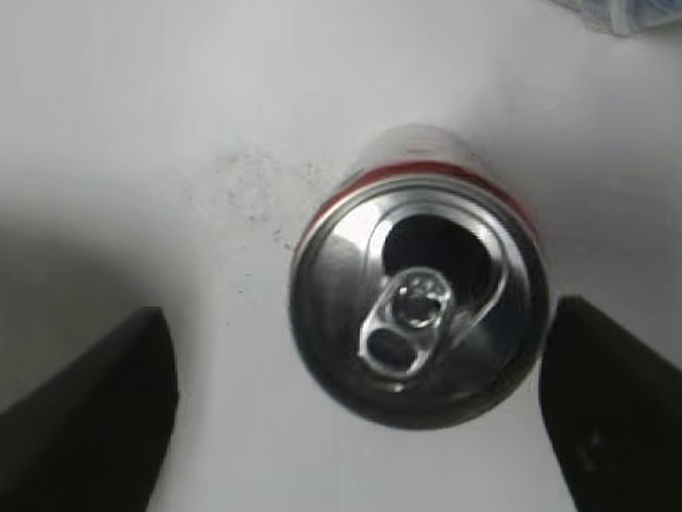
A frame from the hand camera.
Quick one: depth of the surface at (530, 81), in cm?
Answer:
About 25.9 cm.
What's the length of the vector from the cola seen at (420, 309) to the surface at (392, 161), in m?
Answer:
About 0.032 m.
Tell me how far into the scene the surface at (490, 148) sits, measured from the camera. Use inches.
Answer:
About 10.5 in.
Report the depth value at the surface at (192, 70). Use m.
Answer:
About 0.270 m.
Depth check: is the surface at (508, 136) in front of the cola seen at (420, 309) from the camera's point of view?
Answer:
No.
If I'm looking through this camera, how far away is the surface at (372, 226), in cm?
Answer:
About 13.5 cm.
